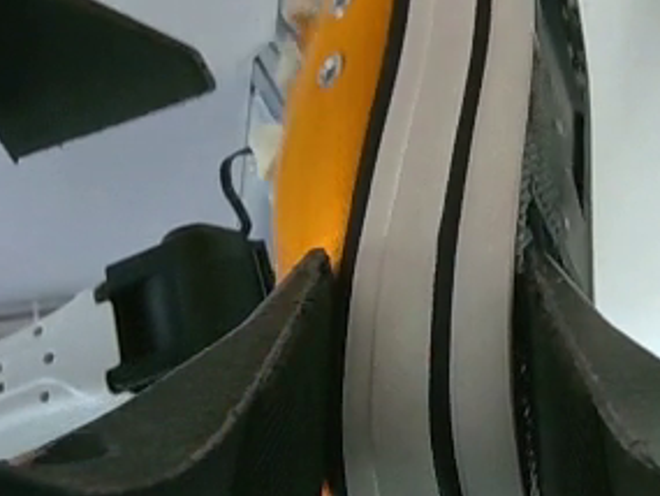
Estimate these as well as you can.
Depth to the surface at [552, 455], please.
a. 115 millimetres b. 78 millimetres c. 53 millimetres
a.
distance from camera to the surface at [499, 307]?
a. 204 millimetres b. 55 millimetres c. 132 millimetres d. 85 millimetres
c.
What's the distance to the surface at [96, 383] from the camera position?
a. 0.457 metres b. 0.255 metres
a.
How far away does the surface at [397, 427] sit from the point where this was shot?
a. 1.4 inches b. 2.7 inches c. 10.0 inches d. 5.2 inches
d.
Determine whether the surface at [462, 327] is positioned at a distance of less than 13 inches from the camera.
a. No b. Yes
b.
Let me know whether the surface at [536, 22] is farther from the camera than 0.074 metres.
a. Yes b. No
a.
